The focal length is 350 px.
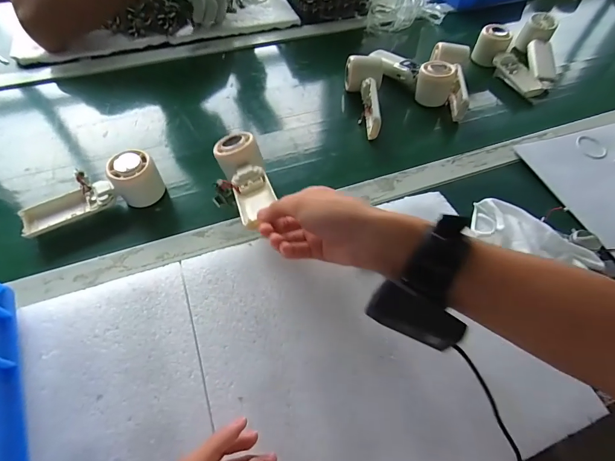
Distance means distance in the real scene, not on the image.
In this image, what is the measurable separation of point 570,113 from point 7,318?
860 millimetres

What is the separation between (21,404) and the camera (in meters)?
0.296

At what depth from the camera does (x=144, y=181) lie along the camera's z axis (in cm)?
43.6

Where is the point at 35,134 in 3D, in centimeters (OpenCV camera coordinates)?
(-121.0, -42.8, 155.9)

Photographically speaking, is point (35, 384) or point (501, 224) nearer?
point (35, 384)

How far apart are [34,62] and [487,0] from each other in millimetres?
956

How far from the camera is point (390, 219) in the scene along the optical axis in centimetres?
27.9

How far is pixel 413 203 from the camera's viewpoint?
446 millimetres

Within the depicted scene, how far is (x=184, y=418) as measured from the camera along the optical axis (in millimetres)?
294

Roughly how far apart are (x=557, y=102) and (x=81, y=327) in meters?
0.819

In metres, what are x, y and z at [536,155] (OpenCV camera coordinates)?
(0.349, -0.115, 0.535)

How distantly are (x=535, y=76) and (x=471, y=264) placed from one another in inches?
22.68

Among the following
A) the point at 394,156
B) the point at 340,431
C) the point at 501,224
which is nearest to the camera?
the point at 340,431

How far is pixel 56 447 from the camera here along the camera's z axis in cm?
28.1

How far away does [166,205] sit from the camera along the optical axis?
1.548 feet

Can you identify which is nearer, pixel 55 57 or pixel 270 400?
pixel 270 400

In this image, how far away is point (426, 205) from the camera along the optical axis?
444mm

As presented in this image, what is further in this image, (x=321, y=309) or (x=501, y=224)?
(x=501, y=224)

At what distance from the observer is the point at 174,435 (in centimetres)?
28.8

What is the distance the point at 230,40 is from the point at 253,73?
0.153 metres

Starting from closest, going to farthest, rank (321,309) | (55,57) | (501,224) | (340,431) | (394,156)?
1. (340,431)
2. (321,309)
3. (501,224)
4. (394,156)
5. (55,57)

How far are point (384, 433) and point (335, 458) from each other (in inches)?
1.74

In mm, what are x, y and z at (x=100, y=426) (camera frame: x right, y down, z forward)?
(-171, 162, 289)
